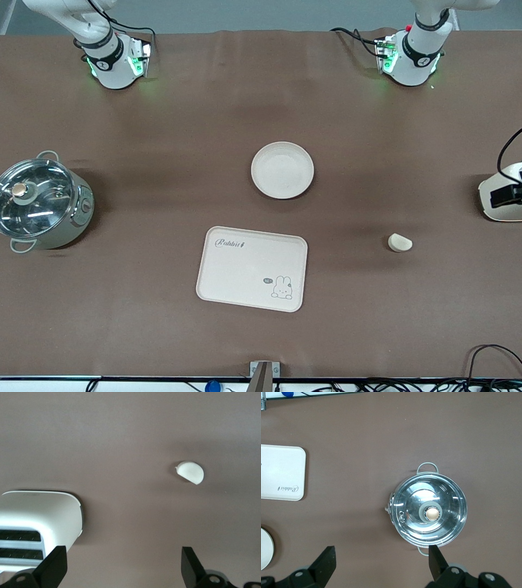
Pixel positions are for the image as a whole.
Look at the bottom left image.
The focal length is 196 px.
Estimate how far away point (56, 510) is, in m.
0.41
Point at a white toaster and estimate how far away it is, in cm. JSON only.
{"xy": [29, 522], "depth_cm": 36.7}
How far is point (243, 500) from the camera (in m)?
0.50
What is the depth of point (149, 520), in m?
0.52
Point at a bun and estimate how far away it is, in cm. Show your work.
Position in the image: (191, 472)
Edge pixels: (178, 464), (204, 478)
Span in pixels = √((204 − 178)² + (478 − 464)²) = 30 px
Actual span ≈ 6.8 cm
Distance from the camera = focal length × actual span ÷ span in pixels = 196 × 6.8 ÷ 30 = 44.4 cm
